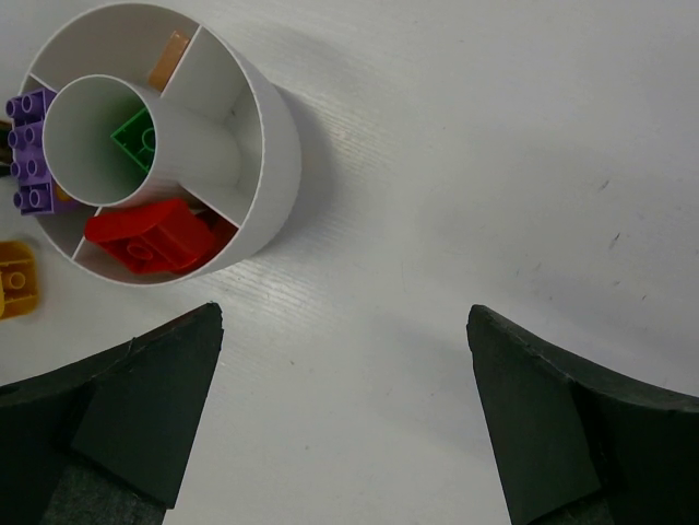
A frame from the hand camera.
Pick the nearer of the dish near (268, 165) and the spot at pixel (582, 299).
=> Closer: the dish near (268, 165)
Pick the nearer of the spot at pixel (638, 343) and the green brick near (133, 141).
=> Closer: the green brick near (133, 141)
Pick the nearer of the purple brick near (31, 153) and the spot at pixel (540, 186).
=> Closer: the purple brick near (31, 153)
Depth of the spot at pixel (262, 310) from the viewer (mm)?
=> 325 millimeters.
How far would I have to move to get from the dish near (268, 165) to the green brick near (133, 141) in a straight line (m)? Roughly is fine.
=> Roughly 0.08 meters in a straight line.
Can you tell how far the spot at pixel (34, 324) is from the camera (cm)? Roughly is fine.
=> I'd say 36 centimeters.
